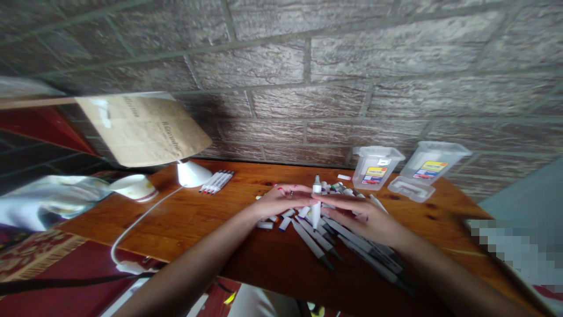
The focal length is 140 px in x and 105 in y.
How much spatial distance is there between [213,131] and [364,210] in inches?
21.41

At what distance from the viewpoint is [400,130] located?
0.368 m

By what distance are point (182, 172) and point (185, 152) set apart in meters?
0.155

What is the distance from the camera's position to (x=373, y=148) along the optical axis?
14.13 inches

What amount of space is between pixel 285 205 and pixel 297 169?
0.267m

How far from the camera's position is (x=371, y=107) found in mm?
345

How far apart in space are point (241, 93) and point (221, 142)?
26.0 centimetres

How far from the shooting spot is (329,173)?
1.534 feet

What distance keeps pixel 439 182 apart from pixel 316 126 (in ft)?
1.346

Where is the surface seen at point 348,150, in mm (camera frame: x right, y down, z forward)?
(205, -41, 447)

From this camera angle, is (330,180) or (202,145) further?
(330,180)

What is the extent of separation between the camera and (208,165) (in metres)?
0.552

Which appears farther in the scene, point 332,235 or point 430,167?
point 430,167

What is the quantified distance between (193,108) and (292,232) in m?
0.558

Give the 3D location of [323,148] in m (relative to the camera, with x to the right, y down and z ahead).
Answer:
(0.129, -0.052, 0.465)

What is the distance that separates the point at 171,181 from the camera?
49.1 centimetres

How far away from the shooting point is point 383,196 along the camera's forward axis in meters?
0.366

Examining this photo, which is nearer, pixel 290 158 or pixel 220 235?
pixel 220 235

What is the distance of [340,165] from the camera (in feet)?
1.645

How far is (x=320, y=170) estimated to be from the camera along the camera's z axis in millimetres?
496

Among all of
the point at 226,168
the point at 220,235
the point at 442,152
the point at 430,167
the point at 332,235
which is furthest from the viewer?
the point at 226,168

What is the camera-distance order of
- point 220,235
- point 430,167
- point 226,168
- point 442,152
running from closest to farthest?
point 220,235, point 442,152, point 430,167, point 226,168

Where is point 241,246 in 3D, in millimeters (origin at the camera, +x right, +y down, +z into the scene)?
(-78, 206, 252)
